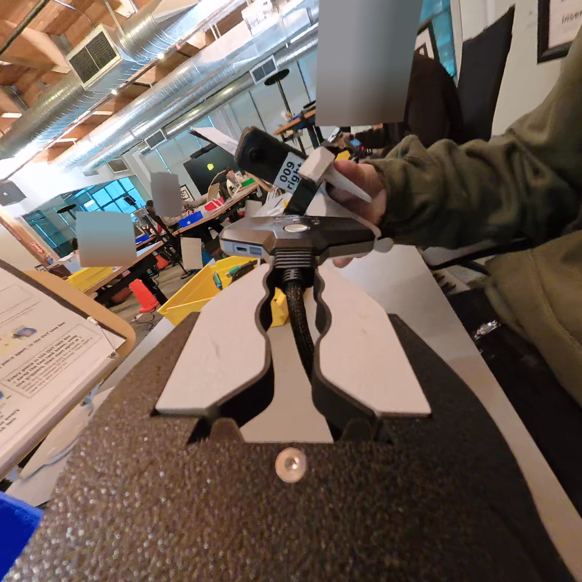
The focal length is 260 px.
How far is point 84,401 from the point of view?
529mm

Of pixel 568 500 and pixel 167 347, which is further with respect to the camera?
pixel 568 500

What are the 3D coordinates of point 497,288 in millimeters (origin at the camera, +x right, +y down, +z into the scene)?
(289, -4, 354)

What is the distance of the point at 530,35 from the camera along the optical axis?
2.529 metres

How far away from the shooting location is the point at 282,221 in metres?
0.170

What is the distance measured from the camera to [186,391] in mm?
67

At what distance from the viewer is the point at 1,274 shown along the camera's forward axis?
1.462ft

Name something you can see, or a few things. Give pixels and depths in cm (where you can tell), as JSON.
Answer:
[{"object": "olive sleeve", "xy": [483, 189], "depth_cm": 31.2}, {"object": "dark grey HDMI switch", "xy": [295, 236], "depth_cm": 15.0}, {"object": "yellow bin", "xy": [193, 295]}, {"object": "printed sheet", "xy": [38, 348], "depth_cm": 41.3}]

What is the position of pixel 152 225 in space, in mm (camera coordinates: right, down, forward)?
(-2195, -1034, 4071)

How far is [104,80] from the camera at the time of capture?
3.167 m

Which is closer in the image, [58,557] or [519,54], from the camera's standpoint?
[58,557]

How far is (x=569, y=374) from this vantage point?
22.0cm

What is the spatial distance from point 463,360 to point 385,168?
0.234 meters

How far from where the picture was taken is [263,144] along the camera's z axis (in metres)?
0.275

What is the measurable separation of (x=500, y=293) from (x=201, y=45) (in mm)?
6515

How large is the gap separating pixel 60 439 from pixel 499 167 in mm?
831

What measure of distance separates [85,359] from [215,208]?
3.778 m

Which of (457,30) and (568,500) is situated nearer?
(568,500)
